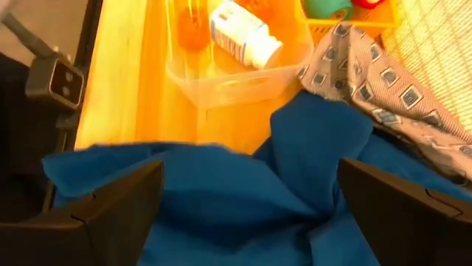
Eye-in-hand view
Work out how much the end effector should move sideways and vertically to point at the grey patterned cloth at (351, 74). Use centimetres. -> right 10.2 cm; up 2.7 cm
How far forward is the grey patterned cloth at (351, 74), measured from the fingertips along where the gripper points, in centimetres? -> about 13.9 cm
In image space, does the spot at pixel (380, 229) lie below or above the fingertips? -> below
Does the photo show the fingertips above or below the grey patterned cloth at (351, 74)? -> below
